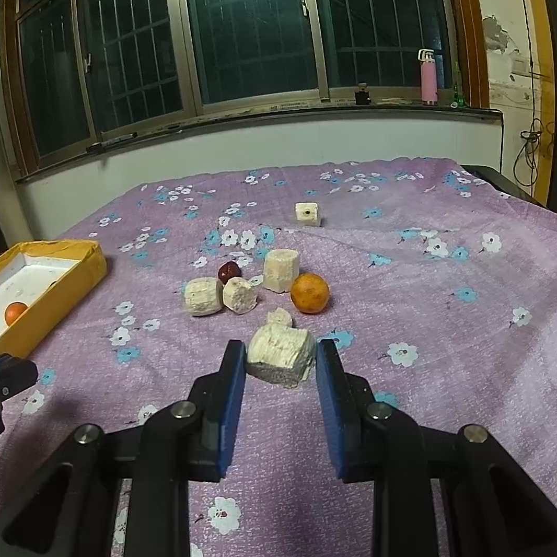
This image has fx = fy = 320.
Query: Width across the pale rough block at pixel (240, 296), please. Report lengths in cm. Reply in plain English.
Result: I'd put it at 3.1 cm.
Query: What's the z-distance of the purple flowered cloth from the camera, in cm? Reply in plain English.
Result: Looks like 23.1 cm.
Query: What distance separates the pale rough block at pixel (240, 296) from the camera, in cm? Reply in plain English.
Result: About 26.0 cm.
